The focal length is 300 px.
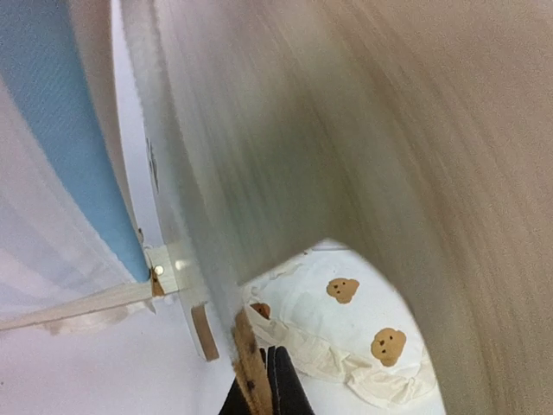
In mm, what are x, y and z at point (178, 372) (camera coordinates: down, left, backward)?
(170, 95, -266)

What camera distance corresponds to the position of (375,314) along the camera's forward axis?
282mm

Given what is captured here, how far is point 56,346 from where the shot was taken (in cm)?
26.1

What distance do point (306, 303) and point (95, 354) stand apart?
0.25 metres

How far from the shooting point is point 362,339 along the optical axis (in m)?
0.27

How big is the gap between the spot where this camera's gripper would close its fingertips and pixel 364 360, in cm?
20.6

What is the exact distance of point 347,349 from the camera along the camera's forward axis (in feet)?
0.87

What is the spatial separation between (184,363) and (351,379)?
6.71 inches

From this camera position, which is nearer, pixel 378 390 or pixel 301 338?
pixel 378 390

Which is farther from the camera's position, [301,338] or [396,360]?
[301,338]

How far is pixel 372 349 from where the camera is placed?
0.835 ft

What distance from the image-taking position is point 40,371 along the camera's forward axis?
230mm

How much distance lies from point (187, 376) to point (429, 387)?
0.802 feet

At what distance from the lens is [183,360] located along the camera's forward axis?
27.8 centimetres

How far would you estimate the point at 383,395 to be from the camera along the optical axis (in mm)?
232

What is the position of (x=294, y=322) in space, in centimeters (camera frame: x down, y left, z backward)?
(12.3, -2.6, -30.5)

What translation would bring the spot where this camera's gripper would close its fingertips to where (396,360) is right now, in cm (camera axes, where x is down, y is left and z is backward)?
(9.4, -12.2, -14.9)

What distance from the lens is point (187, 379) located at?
0.26 m

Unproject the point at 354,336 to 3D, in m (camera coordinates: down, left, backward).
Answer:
(0.128, -0.084, -0.270)

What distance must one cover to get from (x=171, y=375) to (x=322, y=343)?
160mm

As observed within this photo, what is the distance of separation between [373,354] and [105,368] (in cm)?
27.8

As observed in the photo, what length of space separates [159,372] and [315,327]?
0.563 ft
